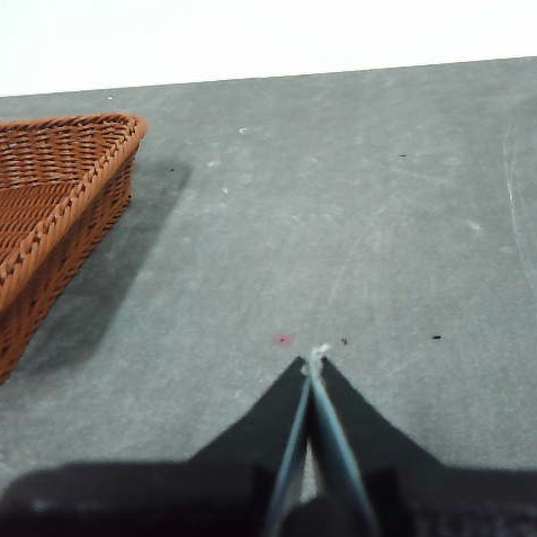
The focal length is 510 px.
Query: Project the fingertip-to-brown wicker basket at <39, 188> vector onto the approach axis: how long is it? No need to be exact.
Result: 34 centimeters
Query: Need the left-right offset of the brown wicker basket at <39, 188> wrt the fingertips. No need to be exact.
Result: left: 25 centimeters
